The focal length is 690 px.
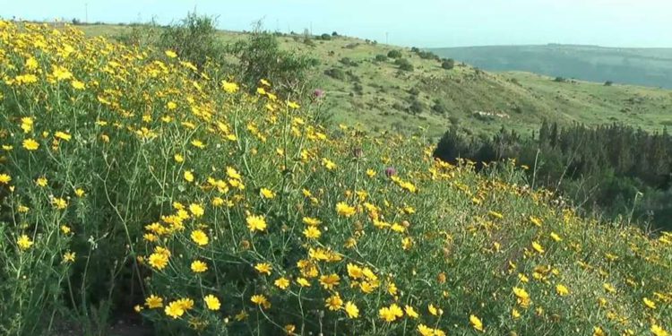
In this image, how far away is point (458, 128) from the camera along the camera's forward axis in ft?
112

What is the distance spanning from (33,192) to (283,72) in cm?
1365

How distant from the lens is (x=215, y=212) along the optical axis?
2.94 meters

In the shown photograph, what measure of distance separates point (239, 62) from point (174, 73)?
11628 millimetres

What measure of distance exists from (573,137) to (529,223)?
47.4 ft

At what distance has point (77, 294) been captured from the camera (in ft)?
10.5

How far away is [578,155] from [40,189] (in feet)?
44.2

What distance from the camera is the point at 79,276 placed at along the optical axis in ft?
10.7

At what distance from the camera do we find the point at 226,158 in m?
3.89

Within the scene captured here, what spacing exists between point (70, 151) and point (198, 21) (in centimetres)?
1355

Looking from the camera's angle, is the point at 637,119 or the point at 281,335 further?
the point at 637,119

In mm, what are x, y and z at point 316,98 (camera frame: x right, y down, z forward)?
(-120, -435, 4285)

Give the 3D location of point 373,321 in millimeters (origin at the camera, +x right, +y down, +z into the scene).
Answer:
(130, 537, 2412)

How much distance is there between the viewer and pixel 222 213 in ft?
10.5

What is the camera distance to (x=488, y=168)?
707 cm

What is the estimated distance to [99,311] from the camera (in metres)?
2.90

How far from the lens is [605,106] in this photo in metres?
50.5

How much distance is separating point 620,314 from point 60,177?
2.63 meters

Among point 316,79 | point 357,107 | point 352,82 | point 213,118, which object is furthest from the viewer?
point 352,82

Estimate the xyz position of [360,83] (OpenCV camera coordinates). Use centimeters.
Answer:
(143, -488, 3988)

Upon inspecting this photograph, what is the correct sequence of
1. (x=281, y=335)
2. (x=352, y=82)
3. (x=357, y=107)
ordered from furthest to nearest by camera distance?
(x=352, y=82) > (x=357, y=107) > (x=281, y=335)

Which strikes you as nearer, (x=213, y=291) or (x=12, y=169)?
(x=213, y=291)
